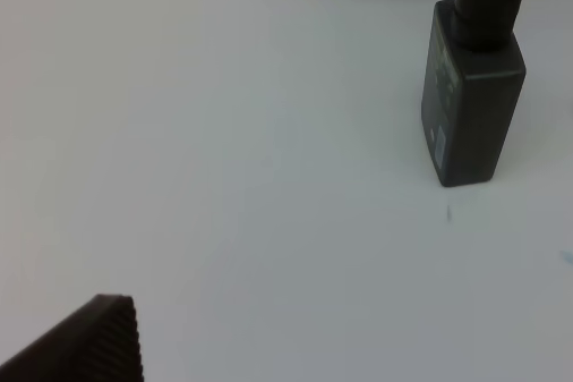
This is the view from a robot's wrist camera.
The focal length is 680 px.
Q: Could the gripper sweep through the whole left half of the photo and hit the pump bottle at (472, 102)?
[A] no
[B] yes
A: [A] no
Q: Would an arrow drawn from the gripper pointing away from the pump bottle at (472, 102) aim to the right or left?
[A] left
[B] right
A: [A] left
